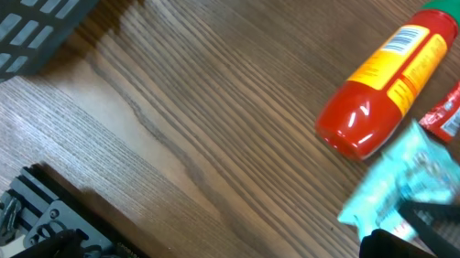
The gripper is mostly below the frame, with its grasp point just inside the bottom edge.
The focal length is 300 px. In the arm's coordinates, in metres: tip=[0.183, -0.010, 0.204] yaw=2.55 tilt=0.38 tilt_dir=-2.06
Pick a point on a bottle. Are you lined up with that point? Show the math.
Bottle: at (366, 108)
Going straight down, the gripper lands at: (234, 156)
Offset right in the picture ~ 0.112 m
Offset up in the picture ~ 0.050 m
Picture right, in the arm's axes = (cos(yaw), sin(yaw)) = (cos(2.55), sin(2.55)) = (-0.830, 0.558)
Picture up, in the arm's axes = (-sin(yaw), cos(yaw)) = (-0.558, -0.830)
Move = offset right * picture right + offset up * picture up = 0.112 * (-0.830, 0.558) + 0.050 * (-0.558, -0.830) = (-0.121, 0.021) m
Target = tip + move = (0.183, -0.010) + (-0.121, 0.021) = (0.062, 0.011) m
Length of the move = sqrt((-0.121)**2 + 0.021**2) = 0.123 m
Lined up (within 0.02 m)? 0.123 >= 0.02, so no
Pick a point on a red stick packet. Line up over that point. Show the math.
Red stick packet: at (442, 121)
Going straight down, the gripper lands at: (234, 156)
Offset right in the picture ~ 0.204 m
Offset up in the picture ~ 0.039 m
Picture right, in the arm's axes = (cos(yaw), sin(yaw)) = (cos(2.55), sin(2.55)) = (-0.830, 0.558)
Picture up, in the arm's axes = (-sin(yaw), cos(yaw)) = (-0.558, -0.830)
Move = offset right * picture right + offset up * picture up = 0.204 * (-0.830, 0.558) + 0.039 * (-0.558, -0.830) = (-0.191, 0.081) m
Target = tip + move = (0.183, -0.010) + (-0.191, 0.081) = (-0.008, 0.071) m
Length of the move = sqrt((-0.191)**2 + 0.081**2) = 0.207 m
Lined up to begin with (within 0.02 m)? 0.207 >= 0.02, so no
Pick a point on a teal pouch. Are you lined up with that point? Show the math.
Teal pouch: at (418, 174)
Going straight down, the gripper lands at: (234, 156)
Offset right in the picture ~ 0.174 m
Offset up in the picture ~ -0.011 m
Picture right, in the arm's axes = (cos(yaw), sin(yaw)) = (cos(2.55), sin(2.55)) = (-0.830, 0.558)
Picture up, in the arm's axes = (-sin(yaw), cos(yaw)) = (-0.558, -0.830)
Move = offset right * picture right + offset up * picture up = 0.174 * (-0.830, 0.558) + (-0.011) * (-0.558, -0.830) = (-0.138, 0.106) m
Target = tip + move = (0.183, -0.010) + (-0.138, 0.106) = (0.045, 0.096) m
Length of the move = sqrt((-0.138)**2 + 0.106**2) = 0.174 m
Lined up (within 0.02 m)? 0.174 >= 0.02, so no
